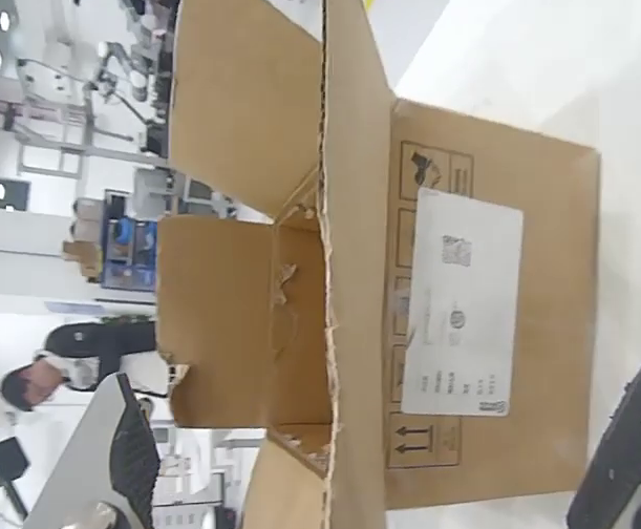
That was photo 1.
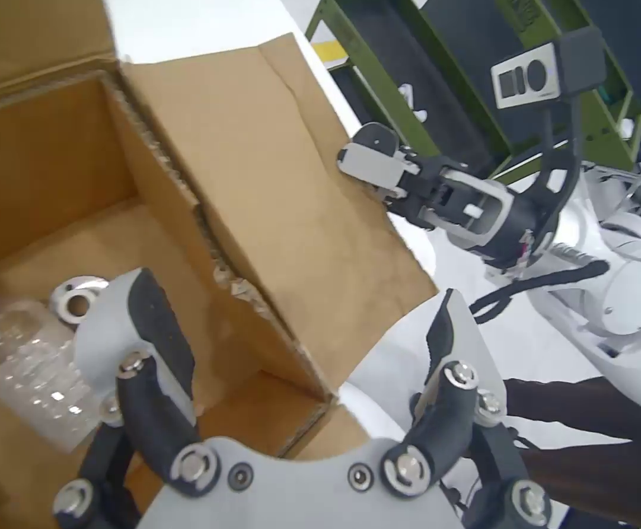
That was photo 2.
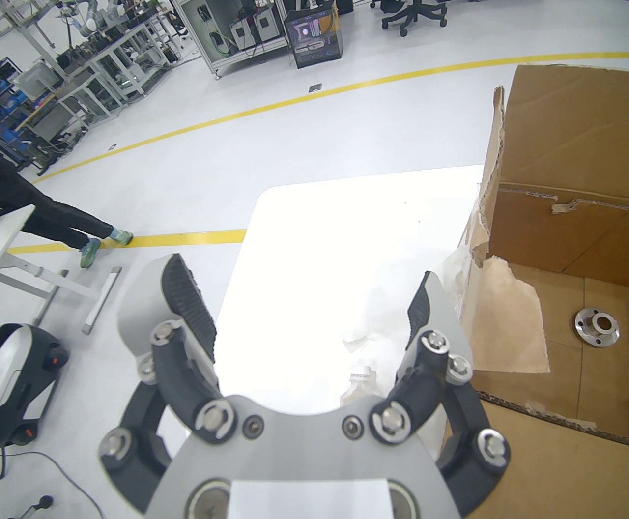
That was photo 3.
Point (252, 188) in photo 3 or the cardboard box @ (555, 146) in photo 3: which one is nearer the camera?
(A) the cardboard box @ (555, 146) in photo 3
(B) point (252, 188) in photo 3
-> (A)
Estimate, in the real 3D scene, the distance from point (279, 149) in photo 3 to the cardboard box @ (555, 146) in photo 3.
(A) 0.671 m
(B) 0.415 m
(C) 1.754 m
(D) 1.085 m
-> (C)
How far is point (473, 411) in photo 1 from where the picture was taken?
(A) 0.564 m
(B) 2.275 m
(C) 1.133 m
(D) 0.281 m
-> (D)
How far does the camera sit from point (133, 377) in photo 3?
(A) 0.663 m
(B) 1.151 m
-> (B)
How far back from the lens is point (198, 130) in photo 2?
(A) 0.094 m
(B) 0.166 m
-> (B)
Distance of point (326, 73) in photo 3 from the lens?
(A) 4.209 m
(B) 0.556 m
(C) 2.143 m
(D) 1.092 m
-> (C)
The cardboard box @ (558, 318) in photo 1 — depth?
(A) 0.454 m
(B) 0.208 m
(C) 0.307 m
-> (C)
